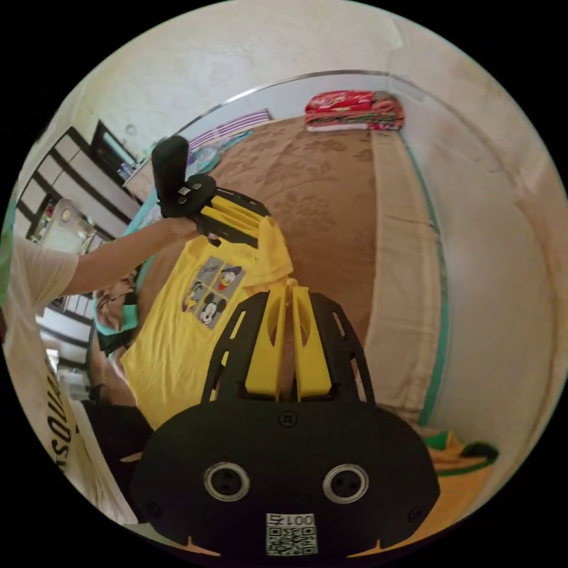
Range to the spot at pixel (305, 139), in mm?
Roughly 707mm.

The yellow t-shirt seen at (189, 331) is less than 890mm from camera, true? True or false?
true

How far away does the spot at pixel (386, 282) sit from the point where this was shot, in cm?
33.0cm from the camera.

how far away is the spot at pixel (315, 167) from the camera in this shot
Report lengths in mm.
Somewhere near 566mm.

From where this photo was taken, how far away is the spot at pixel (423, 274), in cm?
Close to 30.1cm.

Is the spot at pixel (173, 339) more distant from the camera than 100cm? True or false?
false

